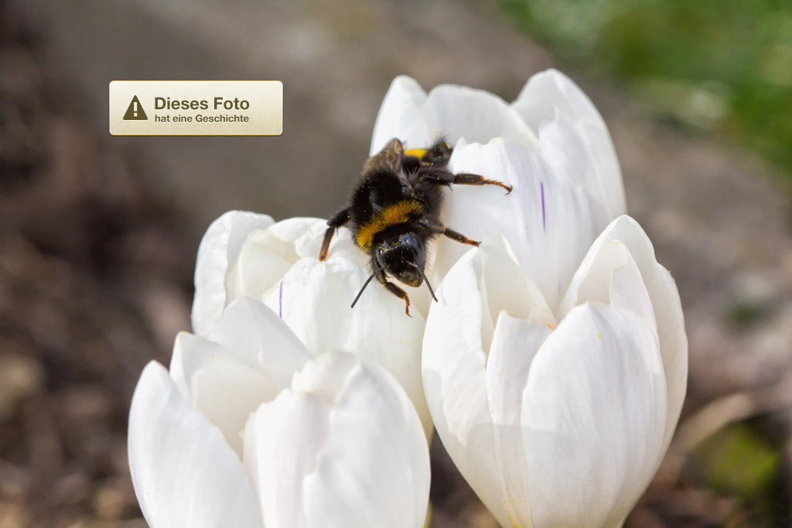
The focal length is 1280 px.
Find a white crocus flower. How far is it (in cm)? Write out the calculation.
Location: (520, 160)
Opposite edges: (394, 81), (601, 229)
Span in the image = √((601 - 394)² + (229 - 81)²) = 254 px
Real span ≈ 2.9 cm
Distance = focal length · real span / span in the image = 1280 · 2.9 / 254 = 14.6 cm
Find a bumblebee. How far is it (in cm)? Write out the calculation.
Location: (401, 213)
Opposite edges: (353, 306), (438, 140)
Span in the image = √((438 - 353)² + (306 - 140)²) = 186 px
Real span ≈ 2.1 cm
Distance = focal length · real span / span in the image = 1280 · 2.1 / 186 = 14.5 cm
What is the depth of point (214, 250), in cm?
14.7
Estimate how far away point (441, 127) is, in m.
0.16
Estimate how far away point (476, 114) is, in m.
0.15
